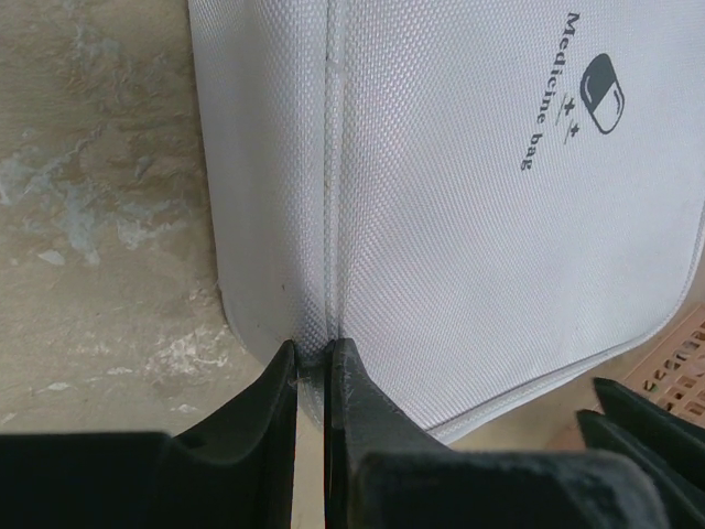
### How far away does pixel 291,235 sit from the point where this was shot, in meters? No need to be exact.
It's 0.13 meters away.

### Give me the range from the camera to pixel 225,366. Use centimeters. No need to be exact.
Estimated at 22 centimeters.

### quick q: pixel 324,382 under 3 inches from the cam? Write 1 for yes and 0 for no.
0

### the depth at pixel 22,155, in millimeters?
Its depth is about 154 millimeters.

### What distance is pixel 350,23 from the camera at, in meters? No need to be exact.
It's 0.12 meters away.

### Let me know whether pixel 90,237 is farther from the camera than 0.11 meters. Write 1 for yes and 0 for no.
1

